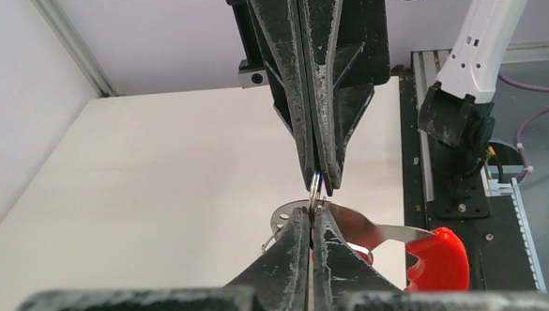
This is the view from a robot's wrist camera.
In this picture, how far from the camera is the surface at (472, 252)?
About 49 centimeters.
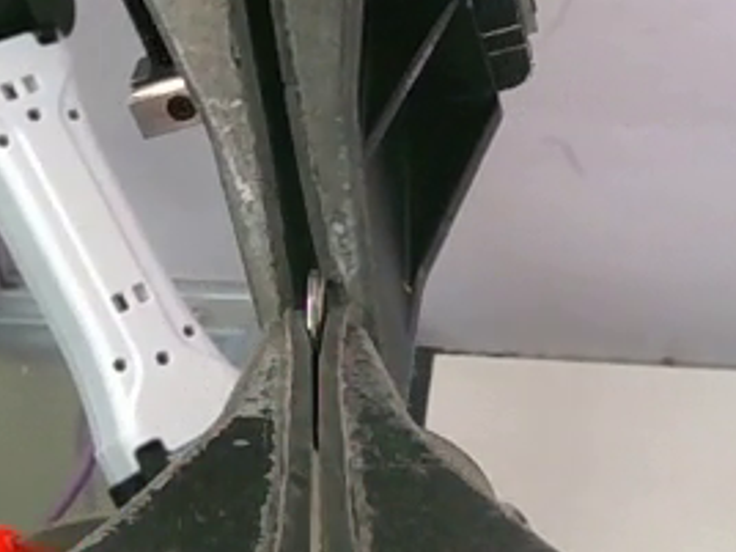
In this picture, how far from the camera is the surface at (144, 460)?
About 49 centimeters.
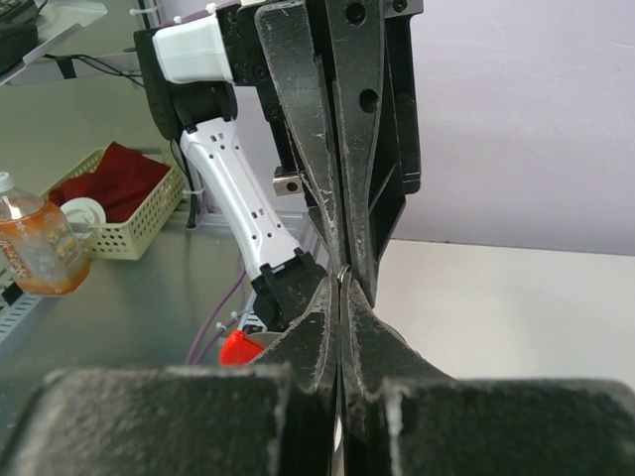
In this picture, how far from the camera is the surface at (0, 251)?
About 65 centimeters.
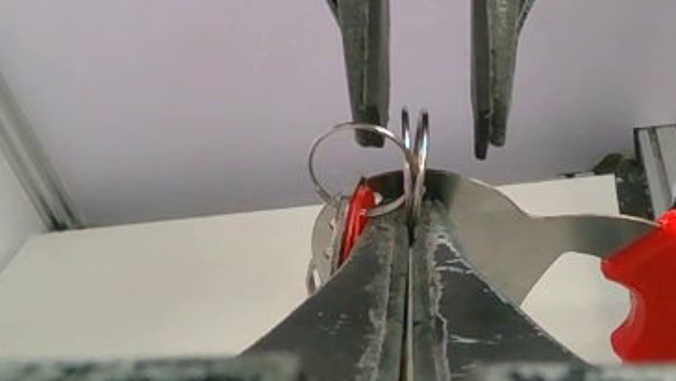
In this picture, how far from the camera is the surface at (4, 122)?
About 99 centimeters.
